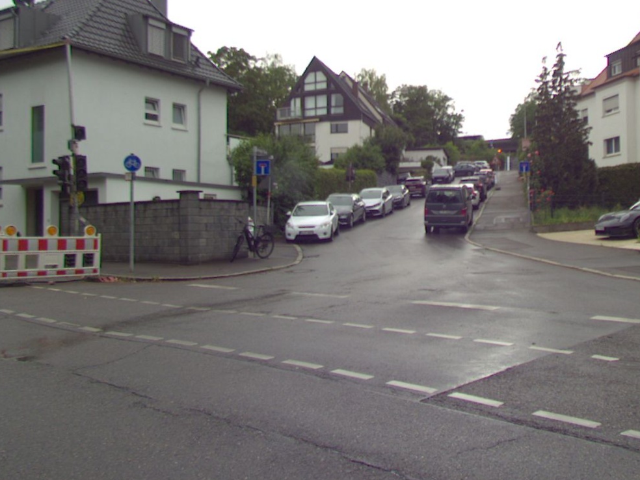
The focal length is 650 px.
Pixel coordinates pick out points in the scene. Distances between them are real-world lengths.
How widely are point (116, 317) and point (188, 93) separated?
21.3m

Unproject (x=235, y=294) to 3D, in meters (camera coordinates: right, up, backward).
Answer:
(-1.59, -1.00, -12.94)

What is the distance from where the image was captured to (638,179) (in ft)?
106

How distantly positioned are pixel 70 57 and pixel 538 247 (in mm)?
18512

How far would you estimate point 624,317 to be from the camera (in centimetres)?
795

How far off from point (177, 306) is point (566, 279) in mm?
7431

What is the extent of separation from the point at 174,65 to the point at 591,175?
1969 cm

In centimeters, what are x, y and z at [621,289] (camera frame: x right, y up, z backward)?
(518, -85, -1065)

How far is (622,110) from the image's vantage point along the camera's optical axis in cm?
4124

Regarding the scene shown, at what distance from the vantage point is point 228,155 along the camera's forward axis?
31.9 m

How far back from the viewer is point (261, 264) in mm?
18559

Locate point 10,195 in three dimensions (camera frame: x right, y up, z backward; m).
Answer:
(-12.24, 1.79, -27.89)

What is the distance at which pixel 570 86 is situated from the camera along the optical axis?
3052cm

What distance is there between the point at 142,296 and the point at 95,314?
2.13m

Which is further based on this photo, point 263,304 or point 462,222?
point 462,222

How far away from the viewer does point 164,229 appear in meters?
18.5

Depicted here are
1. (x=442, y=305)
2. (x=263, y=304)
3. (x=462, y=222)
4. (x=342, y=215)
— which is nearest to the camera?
(x=442, y=305)

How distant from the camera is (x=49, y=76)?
26.3 meters

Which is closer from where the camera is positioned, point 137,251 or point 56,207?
point 137,251

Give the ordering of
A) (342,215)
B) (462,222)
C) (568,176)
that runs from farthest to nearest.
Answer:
(568,176) → (342,215) → (462,222)

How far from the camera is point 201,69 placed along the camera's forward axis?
101 ft

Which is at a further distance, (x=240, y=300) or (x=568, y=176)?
(x=568, y=176)

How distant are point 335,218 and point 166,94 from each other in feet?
30.5
